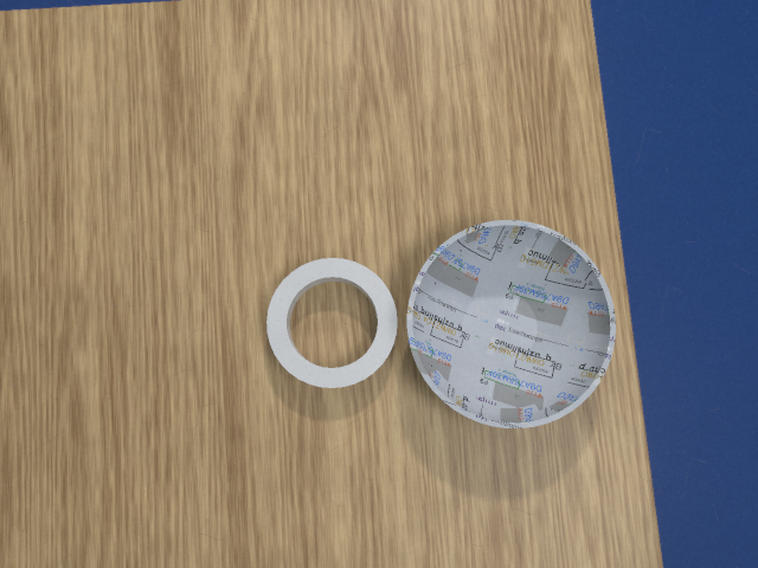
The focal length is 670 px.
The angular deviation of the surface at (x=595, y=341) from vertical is 34°.
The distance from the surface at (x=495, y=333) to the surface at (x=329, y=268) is 6.1 inches.
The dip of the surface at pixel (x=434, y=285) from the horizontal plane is 48°.
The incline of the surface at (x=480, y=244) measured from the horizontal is 51°.
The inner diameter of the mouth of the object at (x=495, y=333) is 6.2 inches.
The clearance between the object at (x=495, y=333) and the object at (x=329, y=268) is 0.7 inches.
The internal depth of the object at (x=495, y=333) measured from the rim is 1.9 inches.
